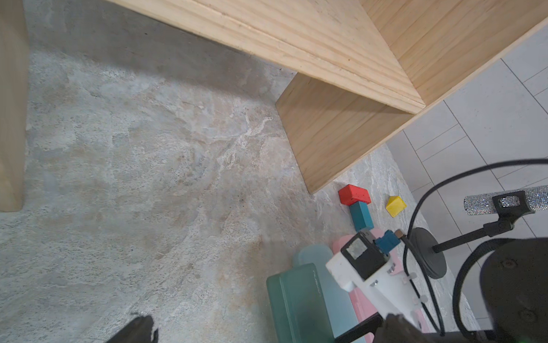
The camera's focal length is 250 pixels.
From the camera's viewpoint, the farther of the point at 490,32 and the point at 391,326 is the point at 490,32.
As the crow flies, the point at 83,75 to the point at 319,58 is 29.3 cm.
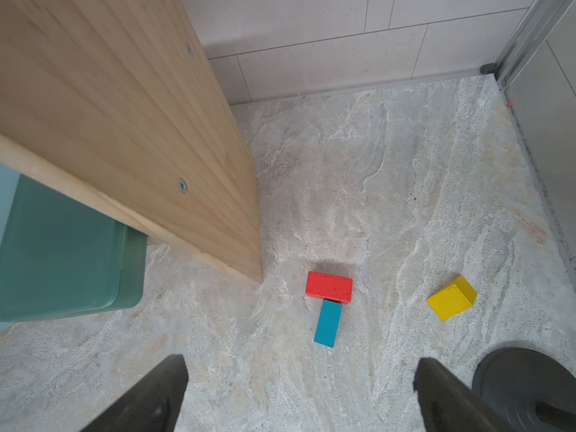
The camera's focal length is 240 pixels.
From the camera's viewpoint, the farther of the point at 119,83 and the point at 563,43 is the point at 563,43.
As the crow flies, the point at 563,43 to the point at 440,192 is 25.7 cm.
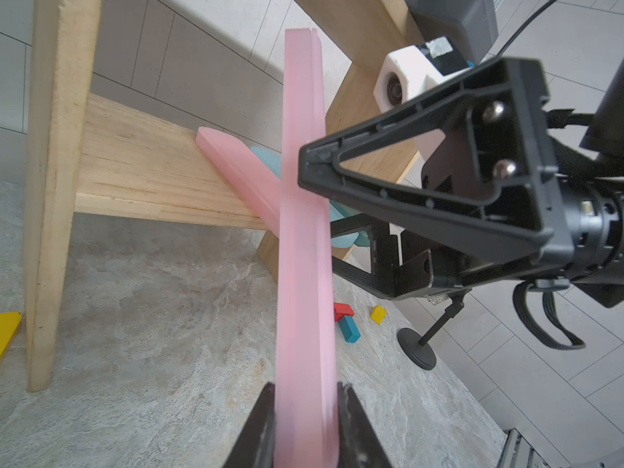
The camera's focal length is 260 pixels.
From the camera's viewpoint, the farther of the point at 156,451 and the point at 0,100 is the point at 0,100.
As the crow flies, the point at 184,170 to the point at 593,51 is 90.9 cm.
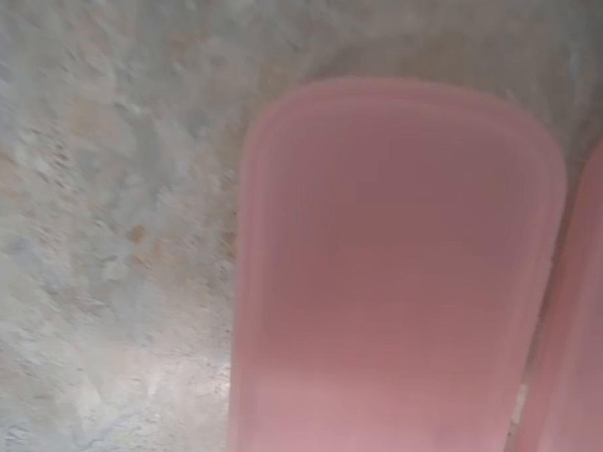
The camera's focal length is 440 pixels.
As the crow flies, the point at 40,176 to the point at 16,275 is 3.0 cm.
